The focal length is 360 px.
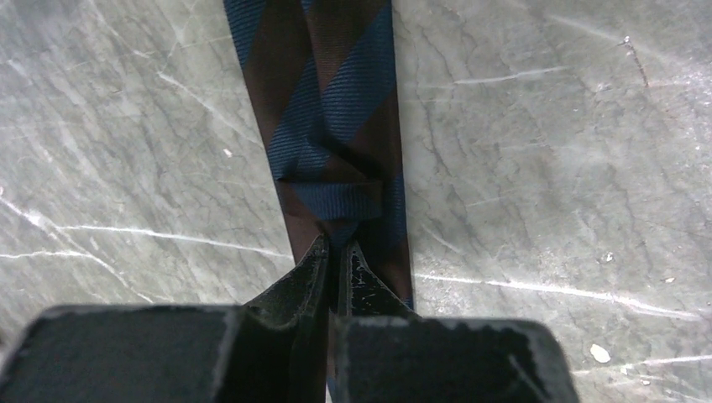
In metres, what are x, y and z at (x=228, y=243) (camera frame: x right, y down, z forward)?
(-0.065, 0.021, 0.186)

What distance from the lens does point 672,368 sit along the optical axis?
128mm

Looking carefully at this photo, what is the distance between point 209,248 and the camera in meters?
0.192

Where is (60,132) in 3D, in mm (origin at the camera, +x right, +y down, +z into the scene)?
(-165, -40, 201)

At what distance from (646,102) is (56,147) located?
276mm

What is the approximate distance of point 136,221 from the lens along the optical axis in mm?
206

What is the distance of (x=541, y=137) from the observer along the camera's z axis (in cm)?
11.6

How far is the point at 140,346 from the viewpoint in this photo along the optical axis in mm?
32

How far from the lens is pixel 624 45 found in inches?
3.93

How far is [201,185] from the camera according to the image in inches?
6.97

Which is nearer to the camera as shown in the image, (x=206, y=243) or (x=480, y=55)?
(x=480, y=55)

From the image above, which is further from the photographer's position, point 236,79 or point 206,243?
point 206,243

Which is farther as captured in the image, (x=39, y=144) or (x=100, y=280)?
(x=100, y=280)

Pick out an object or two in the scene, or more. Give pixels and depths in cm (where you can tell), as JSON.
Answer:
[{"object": "striped navy-and-brown tie", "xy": [332, 117]}, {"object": "grey marbled tabletop", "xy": [546, 126], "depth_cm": 11.4}]

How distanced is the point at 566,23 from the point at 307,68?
83 millimetres

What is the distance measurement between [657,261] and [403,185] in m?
0.087

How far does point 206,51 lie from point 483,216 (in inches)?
5.05

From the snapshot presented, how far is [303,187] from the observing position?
144 millimetres
